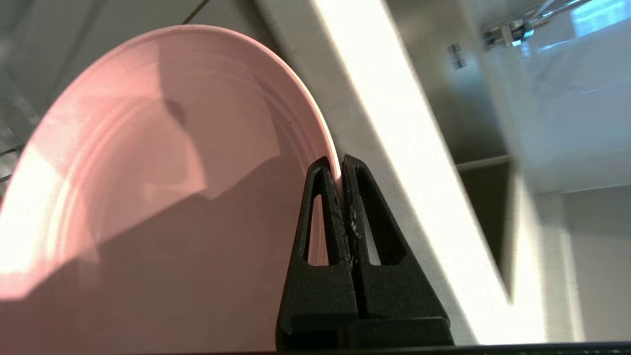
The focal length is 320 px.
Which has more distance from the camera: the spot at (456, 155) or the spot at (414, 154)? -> the spot at (456, 155)
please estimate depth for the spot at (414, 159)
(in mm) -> 273 mm
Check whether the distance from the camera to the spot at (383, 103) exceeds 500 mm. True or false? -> false
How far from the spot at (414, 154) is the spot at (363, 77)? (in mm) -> 81 mm
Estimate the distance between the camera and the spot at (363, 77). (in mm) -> 245 mm
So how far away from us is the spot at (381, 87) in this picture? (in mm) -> 261 mm
